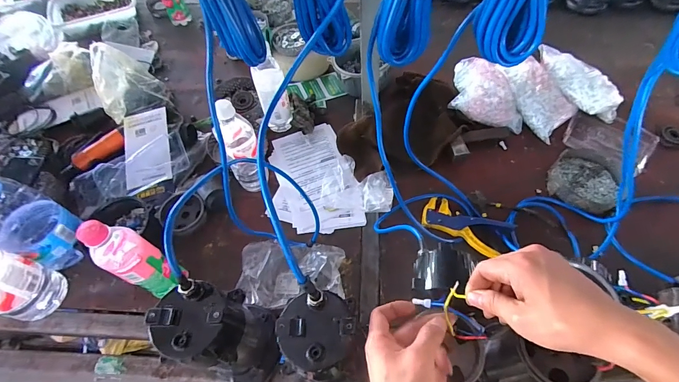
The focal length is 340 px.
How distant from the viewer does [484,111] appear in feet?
2.606

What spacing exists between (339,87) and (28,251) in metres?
0.734

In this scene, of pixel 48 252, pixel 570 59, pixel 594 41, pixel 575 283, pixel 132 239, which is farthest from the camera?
pixel 594 41

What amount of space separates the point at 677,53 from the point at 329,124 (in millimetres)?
612

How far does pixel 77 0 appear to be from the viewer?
3.822ft

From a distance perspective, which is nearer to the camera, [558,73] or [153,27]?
[558,73]

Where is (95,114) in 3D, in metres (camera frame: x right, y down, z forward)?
(-0.600, -0.189, 0.850)

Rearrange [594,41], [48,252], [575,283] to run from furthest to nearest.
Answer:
[594,41], [48,252], [575,283]

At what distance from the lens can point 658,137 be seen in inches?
30.24

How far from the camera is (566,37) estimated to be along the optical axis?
106.6 centimetres

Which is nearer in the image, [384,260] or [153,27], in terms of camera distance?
[384,260]

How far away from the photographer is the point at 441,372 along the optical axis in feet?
1.125

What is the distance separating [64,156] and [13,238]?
300 mm

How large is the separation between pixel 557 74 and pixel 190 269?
946 millimetres

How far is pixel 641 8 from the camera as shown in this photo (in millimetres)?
1065

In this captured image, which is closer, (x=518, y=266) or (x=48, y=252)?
(x=518, y=266)

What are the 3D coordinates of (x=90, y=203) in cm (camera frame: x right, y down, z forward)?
(-55.7, 2.8, 77.4)

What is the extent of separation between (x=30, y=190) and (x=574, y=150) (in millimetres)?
1064

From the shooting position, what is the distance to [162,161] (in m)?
0.761

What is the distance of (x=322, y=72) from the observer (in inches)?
37.25

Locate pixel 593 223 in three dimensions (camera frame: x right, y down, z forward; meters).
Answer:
(0.500, 0.065, 0.657)

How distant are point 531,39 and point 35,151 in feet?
3.395

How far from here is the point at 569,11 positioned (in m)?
1.118
